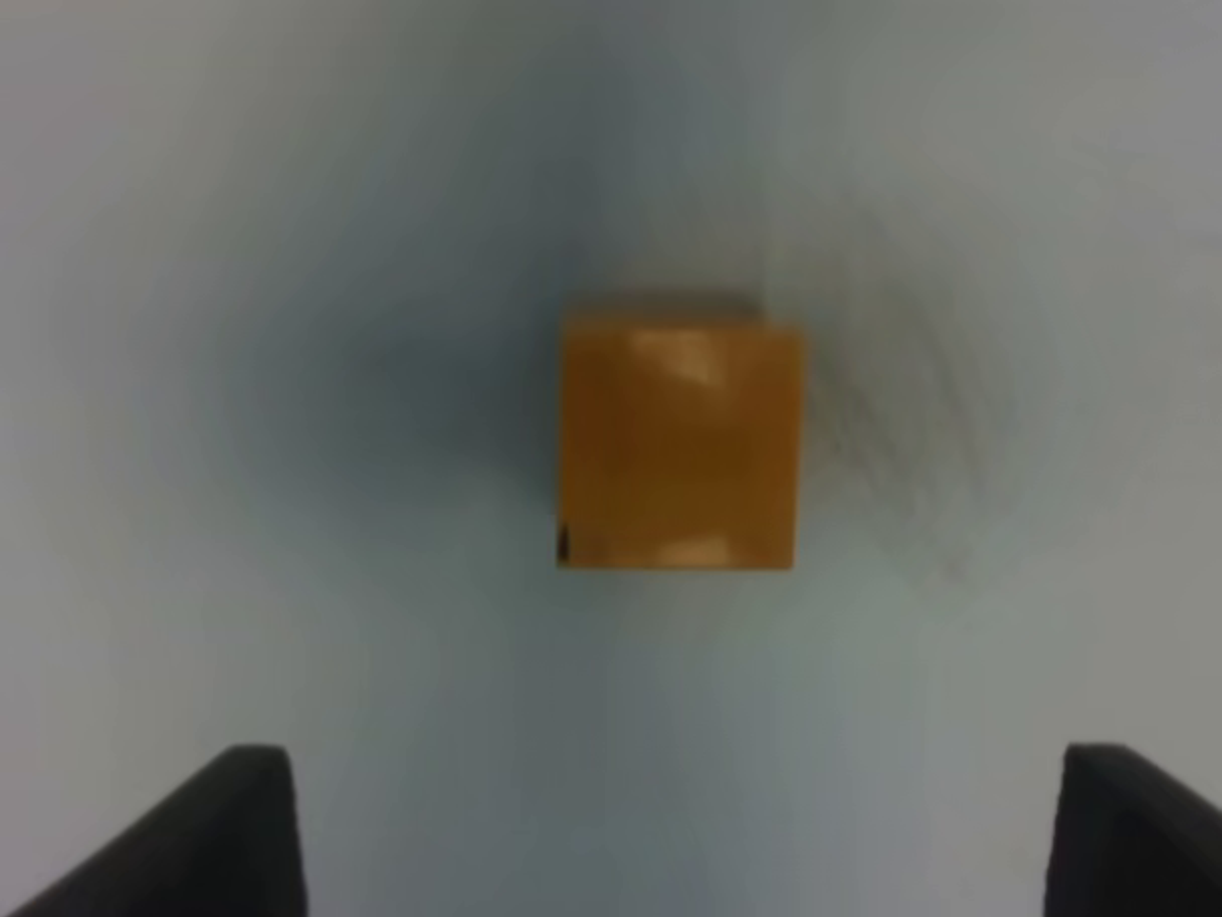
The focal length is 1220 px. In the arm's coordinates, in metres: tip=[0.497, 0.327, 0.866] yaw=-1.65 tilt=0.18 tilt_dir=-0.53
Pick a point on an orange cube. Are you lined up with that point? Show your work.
Orange cube: at (680, 397)
Where the gripper would land: (629, 542)
Offset right in the image: about 0.009 m
Offset up in the image: about 0.026 m
Image right, in the arm's axes = (cos(yaw), sin(yaw)) = (cos(-1.65), sin(-1.65)) = (-0.079, -0.997)
Image up, in the arm's axes = (-sin(yaw), cos(yaw)) = (0.997, -0.079)
Move = offset right * image right + offset up * image up = 0.009 * (-0.079, -0.997) + 0.026 * (0.997, -0.079) = (0.025, -0.011) m
Goal = tip + move = (0.497, 0.327) + (0.025, -0.011) = (0.522, 0.316) m
Distance to move = sqrt(0.025^2 + (-0.011)^2) = 0.027 m
Lined up (within 0.02 m)? 0.027 >= 0.02, so no
